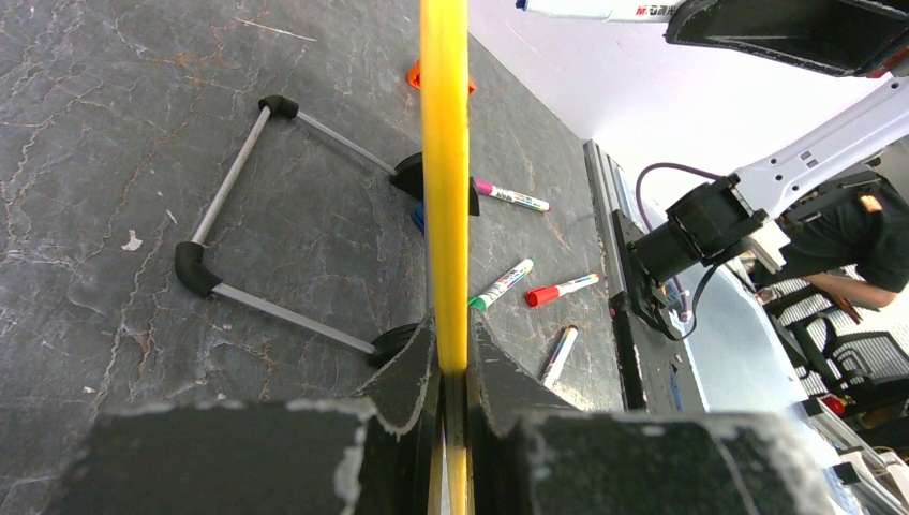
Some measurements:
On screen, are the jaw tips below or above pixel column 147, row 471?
Above
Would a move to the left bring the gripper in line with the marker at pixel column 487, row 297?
No
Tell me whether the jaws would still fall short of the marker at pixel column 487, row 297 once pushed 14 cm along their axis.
No
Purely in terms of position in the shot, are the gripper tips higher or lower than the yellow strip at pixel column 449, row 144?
Lower
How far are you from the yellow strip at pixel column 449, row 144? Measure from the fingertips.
9.6 cm
